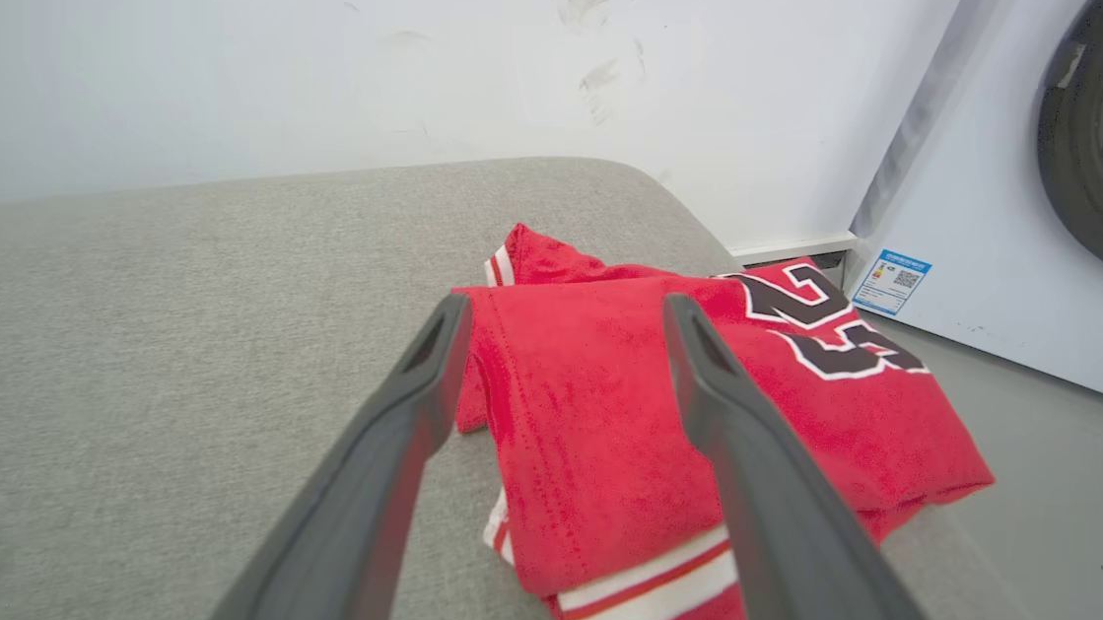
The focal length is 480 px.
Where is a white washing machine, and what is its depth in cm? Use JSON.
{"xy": [1022, 254], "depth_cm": 70.1}
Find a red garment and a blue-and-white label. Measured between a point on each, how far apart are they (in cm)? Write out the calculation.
Red garment: at (610, 489), depth ≈ 15.8 cm
Blue-and-white label: at (900, 272), depth ≈ 79.1 cm
Offset in the image plane ≈ 55.4 cm
Depth offset = 79.1 - 15.8 = 63.3 cm
Distance = sqrt(offset in the image plane^2 + depth offset^2) = sqrt(55.4^2 + 63.3^2) = 84.1 cm
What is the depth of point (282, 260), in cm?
27.9
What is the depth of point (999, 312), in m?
0.756
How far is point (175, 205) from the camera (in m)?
0.332
